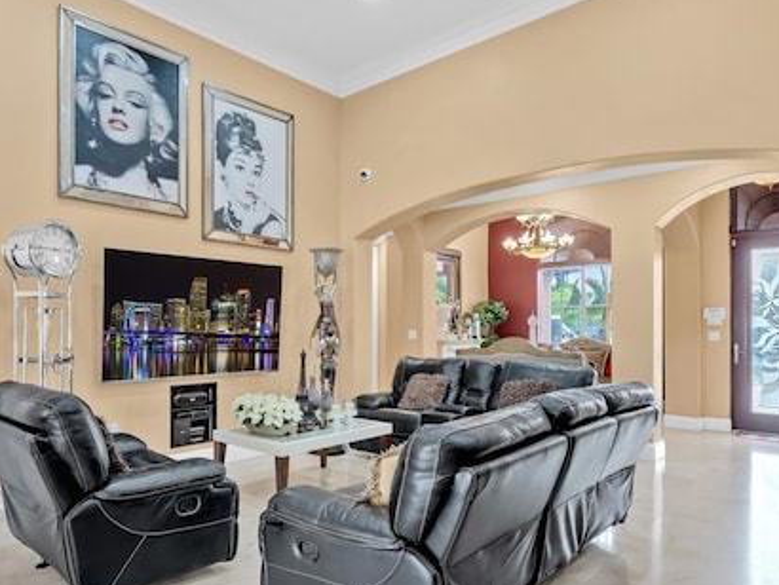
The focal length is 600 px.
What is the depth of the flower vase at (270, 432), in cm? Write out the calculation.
Edges: (246, 429), (295, 432)
Real size ≈ 33.8 cm
Apparent size = √((295 - 246)² + (432 - 429)²) = 49 px
Distance = focal length × real size / apparent size = 600 × 33.8 / 49 = 413.9 cm
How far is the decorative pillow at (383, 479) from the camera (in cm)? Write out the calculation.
Edges: (394, 445), (378, 507)
Real size ≈ 24.8 cm
Apparent size = √((394 - 378)² + (507 - 445)²) = 64 px
Distance = focal length × real size / apparent size = 600 × 24.8 / 64 = 232.5 cm
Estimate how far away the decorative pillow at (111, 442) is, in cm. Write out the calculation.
Edges: (95, 413), (117, 472)
Real size ≈ 29.7 cm
Apparent size = √((117 - 95)² + (472 - 413)²) = 63 px
Distance = focal length × real size / apparent size = 600 × 29.7 / 63 = 282.9 cm
